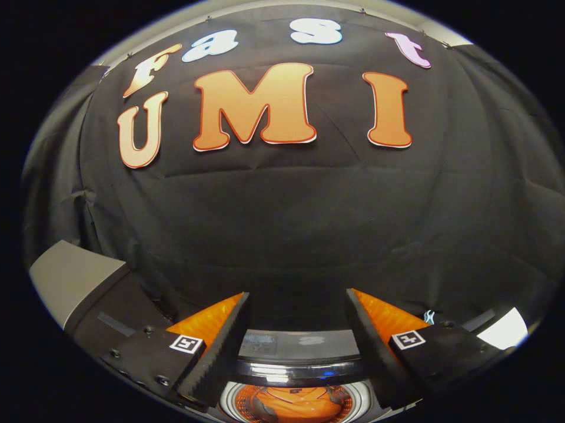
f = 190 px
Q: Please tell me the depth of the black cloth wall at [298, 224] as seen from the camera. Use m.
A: 0.582 m
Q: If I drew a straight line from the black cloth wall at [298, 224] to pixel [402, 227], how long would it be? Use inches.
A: 14.5 in
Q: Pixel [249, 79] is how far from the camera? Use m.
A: 0.437 m
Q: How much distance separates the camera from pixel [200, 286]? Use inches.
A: 28.3 in
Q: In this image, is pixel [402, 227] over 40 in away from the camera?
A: no
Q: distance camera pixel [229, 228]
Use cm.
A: 60.6 cm
